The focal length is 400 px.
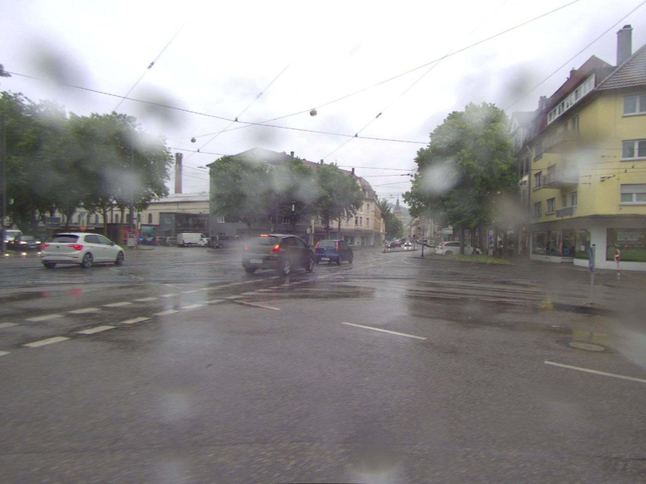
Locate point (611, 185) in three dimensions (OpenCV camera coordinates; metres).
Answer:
(18.91, -3.57, 26.15)

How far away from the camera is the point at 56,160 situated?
5812cm

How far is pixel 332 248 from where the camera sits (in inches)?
884

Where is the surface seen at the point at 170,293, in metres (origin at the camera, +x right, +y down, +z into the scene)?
(-3.63, 1.17, 9.44)

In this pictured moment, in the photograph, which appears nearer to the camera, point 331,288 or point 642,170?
point 331,288

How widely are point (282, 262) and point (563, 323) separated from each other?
32.5ft

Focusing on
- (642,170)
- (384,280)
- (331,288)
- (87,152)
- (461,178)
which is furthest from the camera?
(87,152)

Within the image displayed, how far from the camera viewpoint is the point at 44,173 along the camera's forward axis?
5768 cm

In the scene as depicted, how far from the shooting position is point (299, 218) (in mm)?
66260

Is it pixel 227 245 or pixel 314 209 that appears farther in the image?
pixel 314 209

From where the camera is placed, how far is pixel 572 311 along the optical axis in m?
8.70

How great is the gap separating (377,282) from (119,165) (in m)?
53.6

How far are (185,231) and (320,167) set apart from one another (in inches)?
1006

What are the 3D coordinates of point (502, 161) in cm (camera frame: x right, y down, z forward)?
(1562, -681, 3481)

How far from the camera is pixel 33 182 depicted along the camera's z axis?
58225 mm

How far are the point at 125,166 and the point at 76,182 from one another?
7.29m

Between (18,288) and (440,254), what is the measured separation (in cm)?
3394

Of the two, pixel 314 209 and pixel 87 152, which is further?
pixel 314 209

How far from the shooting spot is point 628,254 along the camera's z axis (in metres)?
25.8

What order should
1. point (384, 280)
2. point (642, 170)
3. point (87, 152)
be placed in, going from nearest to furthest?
1. point (384, 280)
2. point (642, 170)
3. point (87, 152)

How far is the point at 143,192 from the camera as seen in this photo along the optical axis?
6383 cm

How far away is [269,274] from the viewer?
47.9 feet

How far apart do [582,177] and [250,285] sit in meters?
25.7
